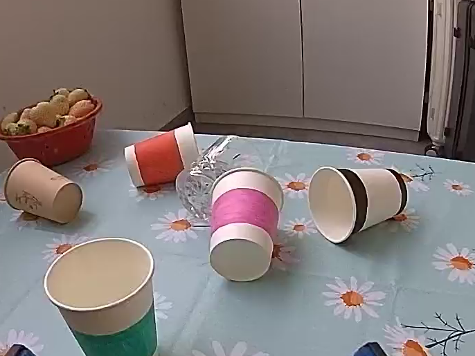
Query: To help a person at the camera spot the pink-banded cup seen at x=244, y=225, should I tell them it's left or right of the green-banded paper cup seen at x=107, y=309?
Result: Right
Query: After rotating the photo 90 degrees counterclockwise, is the tan cup seen at x=43, y=191 lower or higher than the black-banded cup seen at x=356, y=202?
Result: Lower
Query: If the orange cup seen at x=160, y=155 were nudged slightly to the left from the camera's view, would the orange cup seen at x=160, y=155 and the tan cup seen at x=43, y=191 end up closer together or further apart?
Result: Closer together
Query: Suppose the lens is sharp at the distance of the tan cup seen at x=43, y=191. Is the green-banded paper cup seen at x=107, y=309 blurry from being in front of the focus or behind the focus?
Result: In front of the focus
Query: In Hebrew reading order, which of the pink-banded cup seen at x=244, y=225 or the orange cup seen at x=160, y=155 would be read first?
Result: The pink-banded cup
Query: In a Cartesian frame with y pointing up over the image, would subtracting the y of the pink-banded cup seen at x=244, y=225 from the y of the orange cup seen at x=160, y=155 give a positive or negative number?
Result: Positive
